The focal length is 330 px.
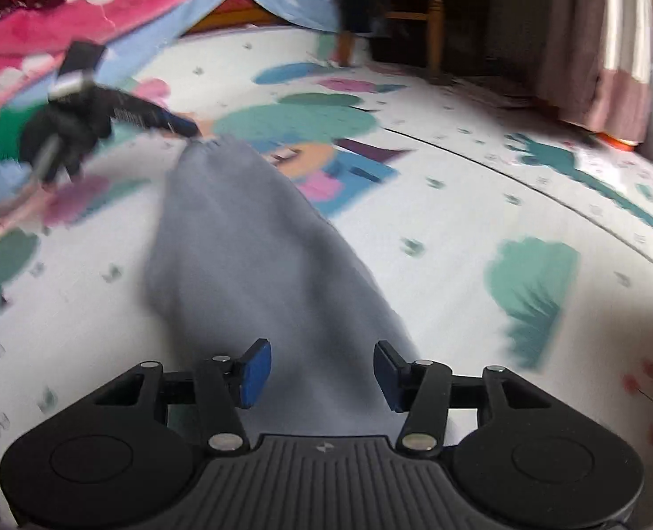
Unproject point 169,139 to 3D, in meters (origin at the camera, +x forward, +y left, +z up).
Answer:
(0.589, 0.324, 0.262)

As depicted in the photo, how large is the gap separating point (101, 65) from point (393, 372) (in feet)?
2.807

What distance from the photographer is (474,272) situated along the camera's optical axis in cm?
29.9

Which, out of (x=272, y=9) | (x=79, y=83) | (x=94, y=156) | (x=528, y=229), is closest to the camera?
(x=79, y=83)

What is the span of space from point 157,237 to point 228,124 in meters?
0.378

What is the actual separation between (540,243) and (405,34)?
3.933 feet

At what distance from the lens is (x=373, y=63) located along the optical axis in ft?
3.617

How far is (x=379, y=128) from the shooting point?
559mm

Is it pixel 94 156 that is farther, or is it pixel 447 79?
pixel 447 79

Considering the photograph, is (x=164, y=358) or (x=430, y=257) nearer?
(x=164, y=358)

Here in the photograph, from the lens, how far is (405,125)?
573 millimetres

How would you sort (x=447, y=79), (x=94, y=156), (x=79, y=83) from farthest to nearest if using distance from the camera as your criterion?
1. (x=447, y=79)
2. (x=94, y=156)
3. (x=79, y=83)

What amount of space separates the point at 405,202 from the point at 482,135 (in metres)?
0.322

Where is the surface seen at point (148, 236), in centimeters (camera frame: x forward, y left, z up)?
(35.2, 21.2, 3.5)

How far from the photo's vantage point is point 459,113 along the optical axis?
0.645m

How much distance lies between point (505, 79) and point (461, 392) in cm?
115.8

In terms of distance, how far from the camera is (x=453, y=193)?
399mm

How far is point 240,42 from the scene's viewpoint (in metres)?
0.772

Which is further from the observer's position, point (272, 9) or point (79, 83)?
point (272, 9)

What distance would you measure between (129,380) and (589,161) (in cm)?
81.2

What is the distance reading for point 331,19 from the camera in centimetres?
92.0

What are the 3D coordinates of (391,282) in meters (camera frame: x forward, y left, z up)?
(0.293, -0.058, -0.015)

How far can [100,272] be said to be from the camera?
311mm
